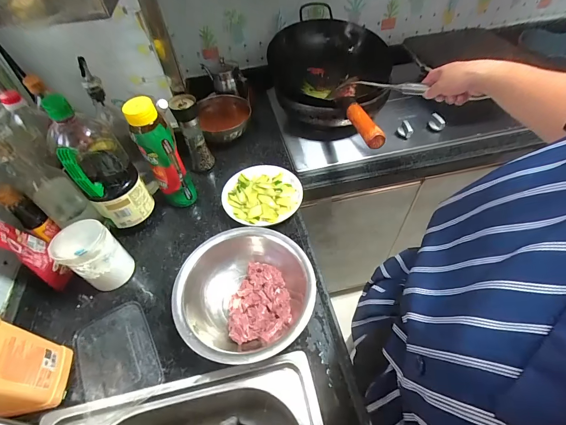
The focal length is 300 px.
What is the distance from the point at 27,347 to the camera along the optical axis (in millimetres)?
410

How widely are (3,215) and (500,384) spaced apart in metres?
0.72

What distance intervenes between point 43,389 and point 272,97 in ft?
2.75

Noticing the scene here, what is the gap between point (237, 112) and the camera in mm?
911

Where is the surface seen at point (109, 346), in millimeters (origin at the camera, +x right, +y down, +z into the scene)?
(-292, 226, 504)

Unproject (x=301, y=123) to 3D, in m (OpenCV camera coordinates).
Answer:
(0.049, -0.228, 0.770)

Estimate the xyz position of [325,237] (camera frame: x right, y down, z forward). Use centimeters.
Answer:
(13.7, 8.0, 96.2)

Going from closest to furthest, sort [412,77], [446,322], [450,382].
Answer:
[450,382], [446,322], [412,77]

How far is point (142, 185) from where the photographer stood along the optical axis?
61.8cm

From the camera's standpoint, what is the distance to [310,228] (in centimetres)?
90.4

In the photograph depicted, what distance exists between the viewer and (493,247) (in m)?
0.22

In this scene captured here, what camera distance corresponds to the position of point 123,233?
0.64 m

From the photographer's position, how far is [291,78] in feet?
3.08

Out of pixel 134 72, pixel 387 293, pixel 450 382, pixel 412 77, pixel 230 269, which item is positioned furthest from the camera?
pixel 412 77

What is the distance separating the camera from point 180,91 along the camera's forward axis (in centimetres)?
68.9

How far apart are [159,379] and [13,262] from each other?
34.6cm

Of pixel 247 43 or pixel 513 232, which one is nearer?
pixel 513 232

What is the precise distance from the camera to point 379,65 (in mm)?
939

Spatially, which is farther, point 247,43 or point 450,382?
point 247,43

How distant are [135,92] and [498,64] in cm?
73.1

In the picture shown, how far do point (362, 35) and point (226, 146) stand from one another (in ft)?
1.53

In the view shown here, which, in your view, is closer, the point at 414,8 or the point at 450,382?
the point at 450,382

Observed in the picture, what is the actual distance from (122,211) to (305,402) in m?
0.48
